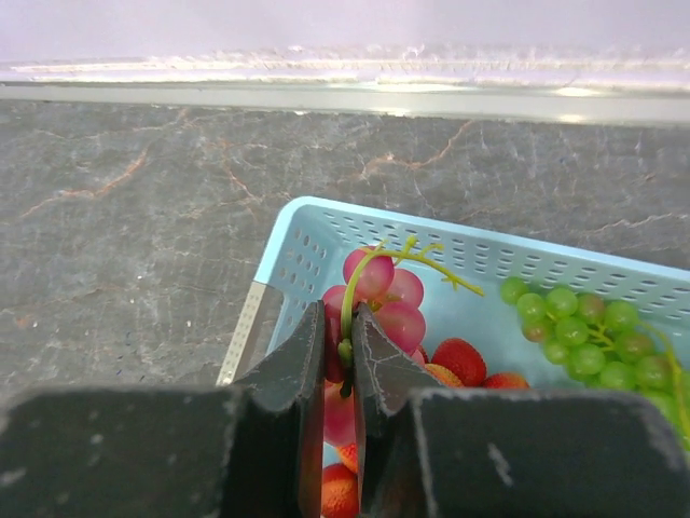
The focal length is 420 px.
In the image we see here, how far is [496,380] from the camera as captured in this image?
0.268 meters

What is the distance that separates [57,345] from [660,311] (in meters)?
0.514

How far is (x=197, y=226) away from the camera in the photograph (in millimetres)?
412

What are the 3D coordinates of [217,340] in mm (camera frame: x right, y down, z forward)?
(-112, 70, 370)

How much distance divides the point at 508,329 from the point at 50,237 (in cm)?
48.4

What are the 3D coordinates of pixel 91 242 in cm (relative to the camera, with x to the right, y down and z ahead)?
(-27.2, -1.9, 44.7)

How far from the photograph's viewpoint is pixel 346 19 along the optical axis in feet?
1.169

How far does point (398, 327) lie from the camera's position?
0.477 feet

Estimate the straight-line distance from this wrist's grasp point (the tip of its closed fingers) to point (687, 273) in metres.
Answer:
0.184

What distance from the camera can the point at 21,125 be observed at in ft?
1.782

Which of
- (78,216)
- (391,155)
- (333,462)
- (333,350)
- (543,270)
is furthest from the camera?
(78,216)

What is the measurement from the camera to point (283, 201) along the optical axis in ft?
1.283

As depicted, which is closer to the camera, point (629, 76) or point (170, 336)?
point (629, 76)

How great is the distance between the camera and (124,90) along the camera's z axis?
500 millimetres

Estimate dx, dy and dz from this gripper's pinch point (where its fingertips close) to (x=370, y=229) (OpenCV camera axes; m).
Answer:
(0.020, -0.038, 0.144)

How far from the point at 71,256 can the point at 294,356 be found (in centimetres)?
45.5

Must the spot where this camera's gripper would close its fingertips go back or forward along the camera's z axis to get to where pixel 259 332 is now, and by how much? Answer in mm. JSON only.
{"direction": "forward", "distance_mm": 127}

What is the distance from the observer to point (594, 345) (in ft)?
0.837

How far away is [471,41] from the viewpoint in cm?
34.6

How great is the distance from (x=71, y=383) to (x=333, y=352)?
1.282 feet

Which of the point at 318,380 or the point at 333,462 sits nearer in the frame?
the point at 318,380

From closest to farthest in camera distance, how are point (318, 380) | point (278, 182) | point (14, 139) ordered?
point (318, 380), point (278, 182), point (14, 139)

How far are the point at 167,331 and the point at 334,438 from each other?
0.306 meters

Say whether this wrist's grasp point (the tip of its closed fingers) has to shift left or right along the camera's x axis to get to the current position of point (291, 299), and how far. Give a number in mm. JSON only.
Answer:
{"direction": "left", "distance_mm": 36}

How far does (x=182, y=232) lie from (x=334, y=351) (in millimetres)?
334

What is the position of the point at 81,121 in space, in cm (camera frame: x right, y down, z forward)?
(-32.2, -17.0, 51.0)

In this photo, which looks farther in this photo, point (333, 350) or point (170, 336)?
point (170, 336)
